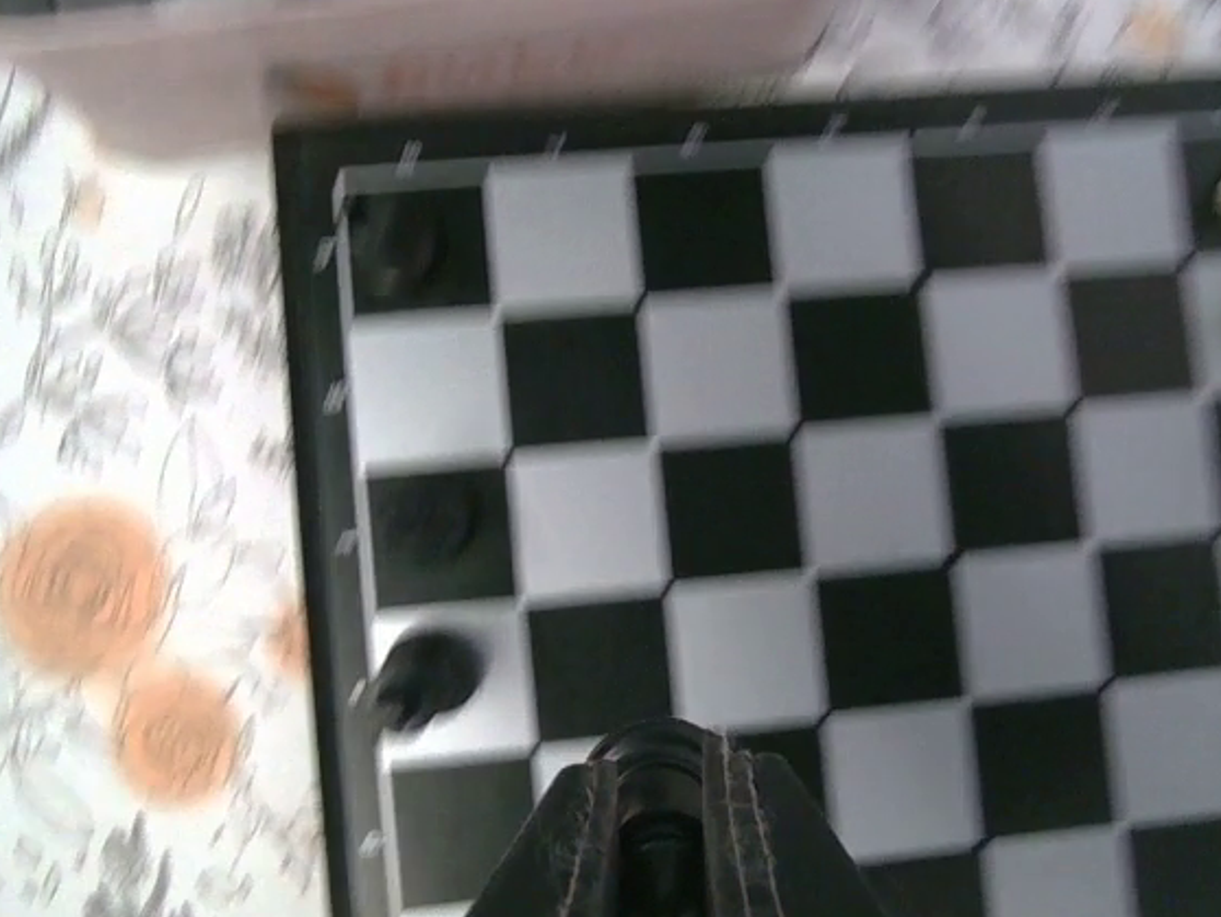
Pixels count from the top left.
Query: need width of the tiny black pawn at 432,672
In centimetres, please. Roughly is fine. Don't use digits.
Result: Two centimetres
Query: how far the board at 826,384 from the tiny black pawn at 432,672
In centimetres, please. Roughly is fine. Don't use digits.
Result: Eleven centimetres
